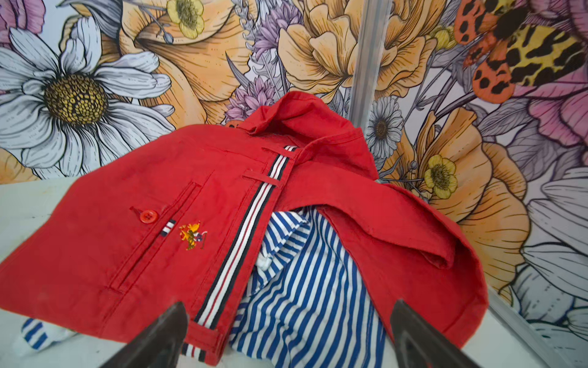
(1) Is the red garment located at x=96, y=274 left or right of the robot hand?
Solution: Left
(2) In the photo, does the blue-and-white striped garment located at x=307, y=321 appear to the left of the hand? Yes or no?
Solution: No
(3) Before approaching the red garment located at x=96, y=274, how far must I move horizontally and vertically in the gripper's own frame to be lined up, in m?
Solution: 0.158 m to the left and 0.046 m down
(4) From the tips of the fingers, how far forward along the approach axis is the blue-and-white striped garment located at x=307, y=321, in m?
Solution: 0.052 m
